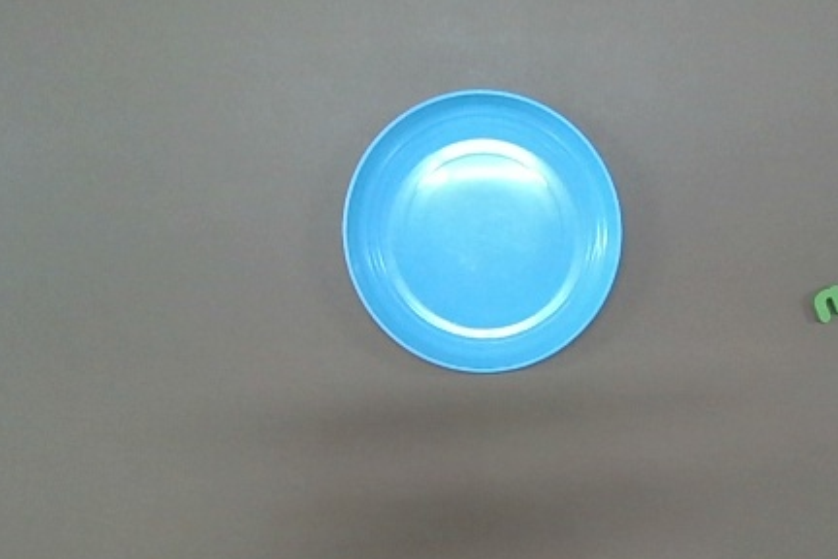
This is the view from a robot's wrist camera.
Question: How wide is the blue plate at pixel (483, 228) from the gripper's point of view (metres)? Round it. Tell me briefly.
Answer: Best guess: 0.20 metres.

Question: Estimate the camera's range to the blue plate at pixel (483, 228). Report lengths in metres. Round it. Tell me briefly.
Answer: Its depth is about 0.55 metres.

